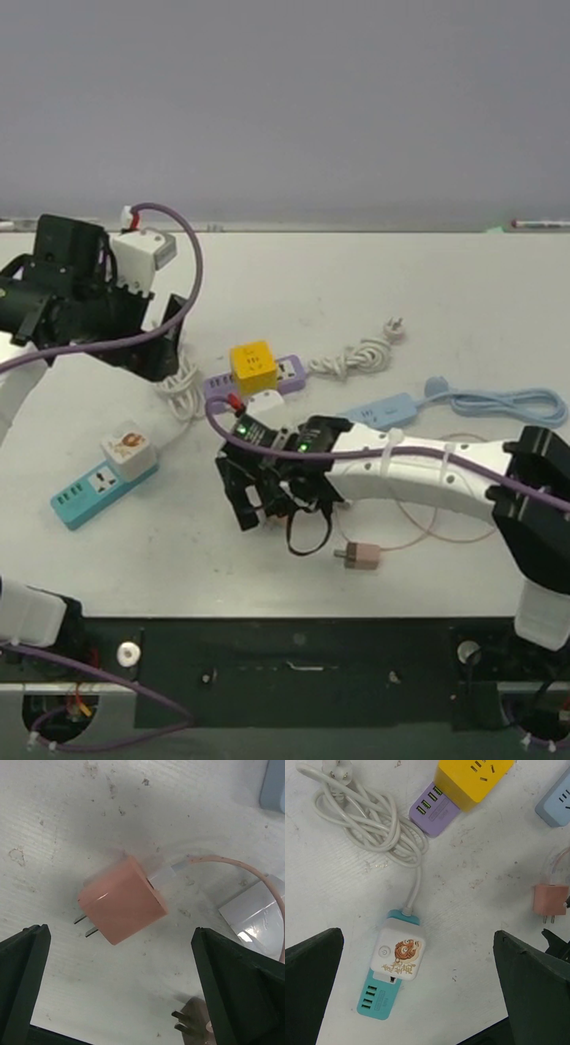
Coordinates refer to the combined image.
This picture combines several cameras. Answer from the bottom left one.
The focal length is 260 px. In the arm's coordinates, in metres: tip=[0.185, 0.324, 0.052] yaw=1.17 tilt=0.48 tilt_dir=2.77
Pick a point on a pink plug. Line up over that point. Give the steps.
Pink plug: pixel (122, 899)
Spot straight below the gripper: (121, 918)
Offset right in the picture ≈ 0.001 m
Offset up in the picture ≈ 0.013 m
Picture right, in the arm's axes = (cos(yaw), sin(yaw)) = (cos(1.17), sin(1.17)) = (0.390, 0.921)
Picture up, in the arm's axes = (-sin(yaw), cos(yaw)) = (-0.921, 0.390)
Move = offset right × picture right + offset up × picture up = 0.001 × (0.390, 0.921) + 0.013 × (-0.921, 0.390) = (-0.012, 0.006) m
New position = tip + move = (0.185, 0.324) + (-0.012, 0.006) = (0.173, 0.330) m
Distance to move = √((-0.012)² + 0.006²) = 0.013 m
Lined up before the move (within 0.02 m)? 0.013 < 0.02, so yes
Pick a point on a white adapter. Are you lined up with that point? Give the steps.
White adapter: pixel (259, 917)
Spot straight below the gripper: (121, 918)
Offset right in the picture ≈ 0.087 m
Offset up in the picture ≈ 0.001 m
Picture right, in the arm's axes = (cos(yaw), sin(yaw)) = (cos(1.17), sin(1.17)) = (0.390, 0.921)
Picture up, in the arm's axes = (-sin(yaw), cos(yaw)) = (-0.921, 0.390)
Move = offset right × picture right + offset up × picture up = 0.087 × (0.390, 0.921) + 0.001 × (-0.921, 0.390) = (0.033, 0.081) m
New position = tip + move = (0.185, 0.324) + (0.033, 0.081) = (0.218, 0.405) m
Distance to move = √(0.033² + 0.081²) = 0.087 m
Lined up (within 0.02 m)? 0.087 ≥ 0.02, so no
